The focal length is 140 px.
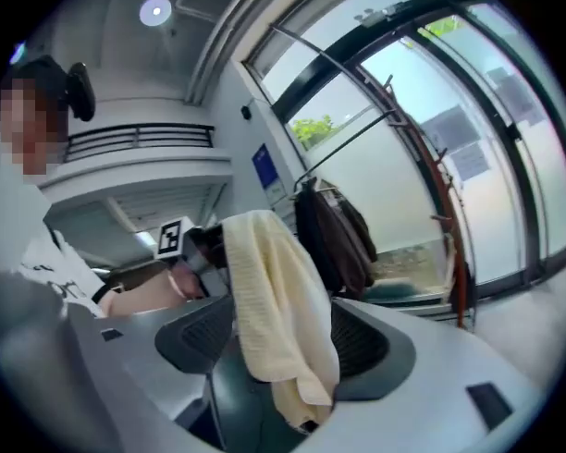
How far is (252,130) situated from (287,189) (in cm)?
94.8

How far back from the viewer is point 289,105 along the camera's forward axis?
1.39 metres

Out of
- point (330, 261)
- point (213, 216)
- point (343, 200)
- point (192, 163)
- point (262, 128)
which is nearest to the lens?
point (330, 261)

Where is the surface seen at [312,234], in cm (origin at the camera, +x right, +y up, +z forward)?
(17.6, -4.7, 83.2)

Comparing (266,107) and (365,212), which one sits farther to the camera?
(266,107)

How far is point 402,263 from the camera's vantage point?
3.524 feet

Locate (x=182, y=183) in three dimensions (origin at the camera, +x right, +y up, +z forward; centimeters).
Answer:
(-144.3, 63.2, 171.2)

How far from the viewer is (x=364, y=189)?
3.798ft

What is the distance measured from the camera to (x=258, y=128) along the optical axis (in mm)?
1449

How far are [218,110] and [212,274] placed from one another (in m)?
3.18

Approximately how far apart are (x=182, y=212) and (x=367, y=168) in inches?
147.64

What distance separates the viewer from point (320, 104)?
1.23m

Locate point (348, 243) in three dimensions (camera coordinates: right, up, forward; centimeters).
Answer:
(38.4, -10.0, 78.0)

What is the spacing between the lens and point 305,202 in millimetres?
891

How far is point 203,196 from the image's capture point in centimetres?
285.4

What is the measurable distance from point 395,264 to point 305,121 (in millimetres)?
1823

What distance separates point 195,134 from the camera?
209.2 centimetres

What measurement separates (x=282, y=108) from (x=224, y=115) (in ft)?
4.05

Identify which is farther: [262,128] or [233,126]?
[233,126]

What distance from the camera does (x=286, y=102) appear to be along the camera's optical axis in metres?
1.37

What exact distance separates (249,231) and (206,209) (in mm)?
3622

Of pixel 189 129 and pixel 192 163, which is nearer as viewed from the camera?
pixel 192 163

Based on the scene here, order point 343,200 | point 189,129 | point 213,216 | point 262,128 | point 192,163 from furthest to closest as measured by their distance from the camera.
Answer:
point 213,216 > point 189,129 > point 192,163 > point 262,128 > point 343,200
